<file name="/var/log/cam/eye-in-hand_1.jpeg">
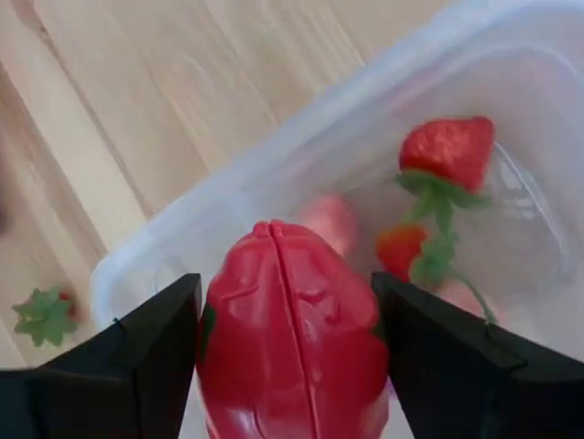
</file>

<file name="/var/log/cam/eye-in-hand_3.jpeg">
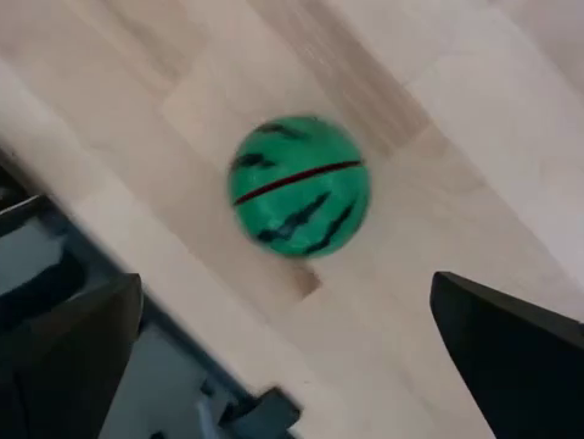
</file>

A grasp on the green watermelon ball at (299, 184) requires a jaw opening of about 5.7 cm.
